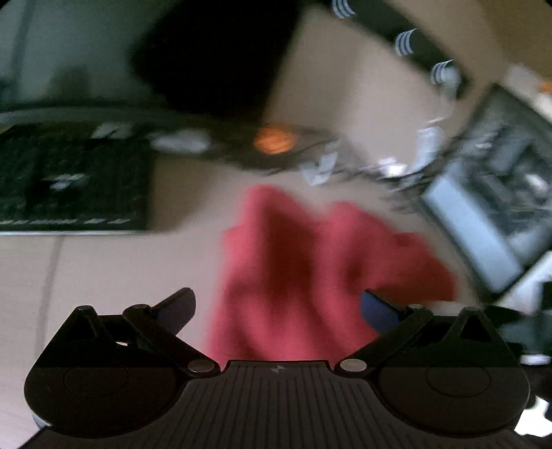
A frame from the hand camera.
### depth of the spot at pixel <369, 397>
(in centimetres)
About 5 cm.

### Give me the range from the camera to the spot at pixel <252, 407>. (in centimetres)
About 5 cm.

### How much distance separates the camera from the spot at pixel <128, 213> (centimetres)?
About 24 cm.

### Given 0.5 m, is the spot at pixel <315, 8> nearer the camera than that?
Yes.

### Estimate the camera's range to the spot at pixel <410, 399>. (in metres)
About 0.04 m.

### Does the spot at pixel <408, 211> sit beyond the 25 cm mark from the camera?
Yes.

